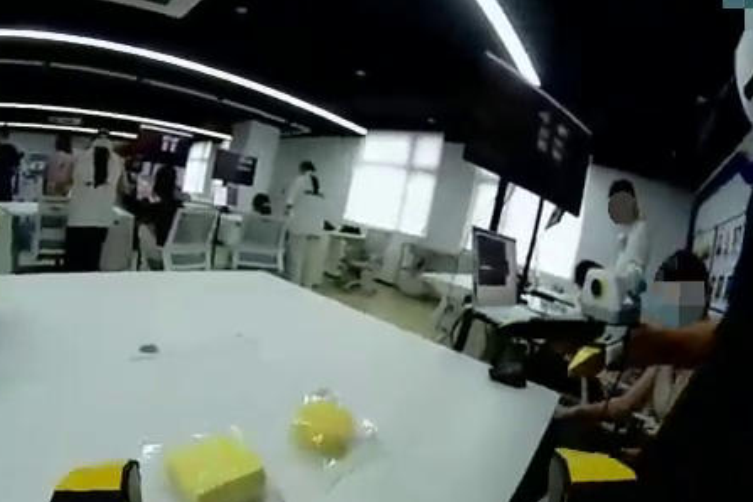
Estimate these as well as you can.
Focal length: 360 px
The white table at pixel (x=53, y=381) and the square block at pixel (x=214, y=474) sit about 33.0 centimeters from each other.
The camera's distance to the square block at pixel (x=214, y=474) comes out to 29.6 centimeters.
A gripper closing on the rounder block at pixel (x=324, y=425) needs an opening of about 7.8 centimeters.
